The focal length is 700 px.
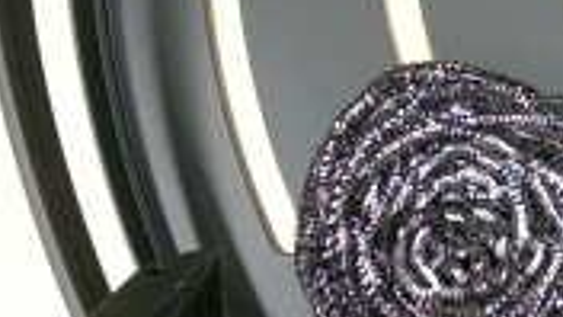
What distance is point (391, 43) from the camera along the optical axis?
156 millimetres

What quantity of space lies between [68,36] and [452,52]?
0.090m

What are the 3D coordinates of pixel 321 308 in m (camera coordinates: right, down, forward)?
(0.007, 0.025, 0.117)

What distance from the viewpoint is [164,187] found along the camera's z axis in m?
0.165

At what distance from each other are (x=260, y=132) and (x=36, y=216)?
54mm

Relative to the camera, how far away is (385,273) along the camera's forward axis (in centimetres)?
11.1

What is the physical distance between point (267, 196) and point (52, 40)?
0.064 m

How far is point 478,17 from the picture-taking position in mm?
151

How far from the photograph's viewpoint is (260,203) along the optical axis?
16.0 centimetres

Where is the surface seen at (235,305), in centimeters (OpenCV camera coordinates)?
(-1.0, 3.3, 15.8)

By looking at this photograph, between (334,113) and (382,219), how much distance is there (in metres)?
0.050

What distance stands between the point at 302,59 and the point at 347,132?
0.154ft

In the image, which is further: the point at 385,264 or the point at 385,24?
the point at 385,24

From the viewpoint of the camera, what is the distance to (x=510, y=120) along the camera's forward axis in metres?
0.108

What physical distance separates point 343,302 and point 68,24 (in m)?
0.102

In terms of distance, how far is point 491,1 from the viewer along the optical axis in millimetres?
150

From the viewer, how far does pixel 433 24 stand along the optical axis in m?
0.154

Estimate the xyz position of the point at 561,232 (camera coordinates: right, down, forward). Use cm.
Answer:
(4.3, 1.1, 10.2)

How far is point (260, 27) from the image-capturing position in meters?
0.165
